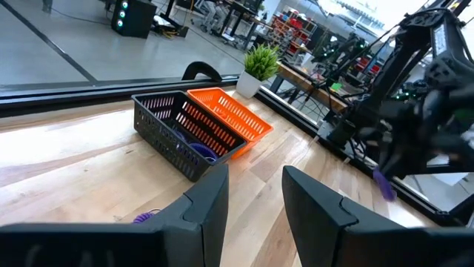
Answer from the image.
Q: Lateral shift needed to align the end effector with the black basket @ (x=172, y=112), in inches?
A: About 5.1 inches left, I think.
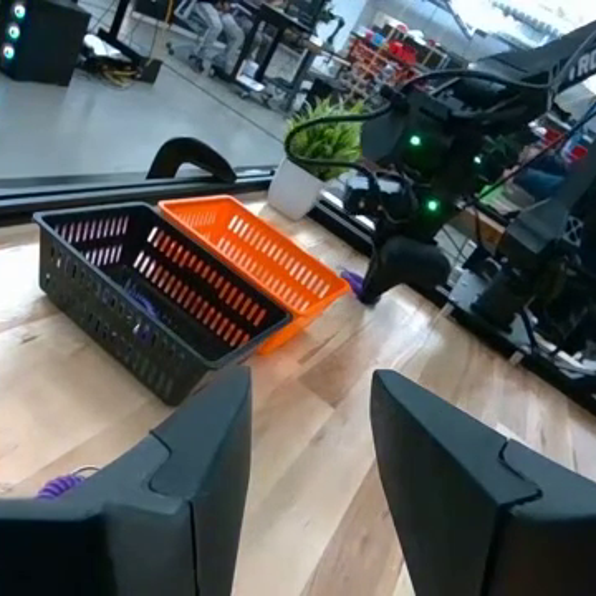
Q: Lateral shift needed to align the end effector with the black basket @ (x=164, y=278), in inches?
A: About 3.9 inches left, I think.
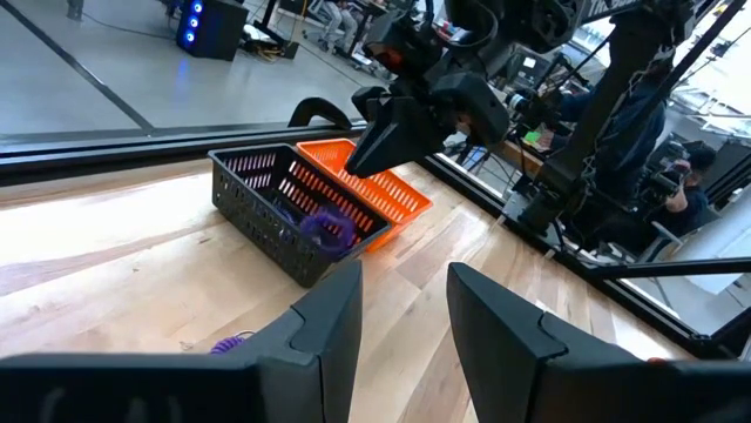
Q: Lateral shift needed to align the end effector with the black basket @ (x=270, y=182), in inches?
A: About 5.2 inches left, I think.
